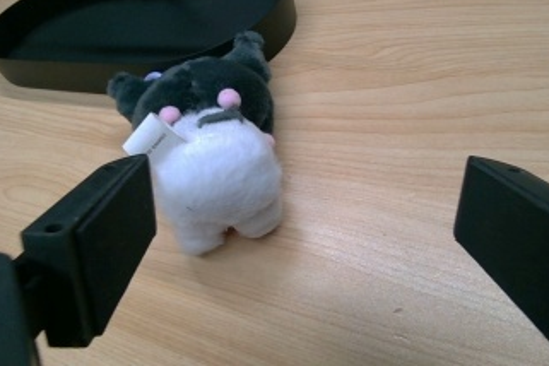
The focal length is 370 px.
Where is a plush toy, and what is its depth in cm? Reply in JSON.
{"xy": [216, 175], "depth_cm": 13.5}
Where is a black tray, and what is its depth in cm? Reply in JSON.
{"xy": [130, 17], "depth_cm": 35.3}
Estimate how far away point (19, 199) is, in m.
0.223
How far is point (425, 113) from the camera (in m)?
0.194
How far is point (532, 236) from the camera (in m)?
0.070
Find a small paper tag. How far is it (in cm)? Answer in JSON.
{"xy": [154, 139], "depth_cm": 13.5}
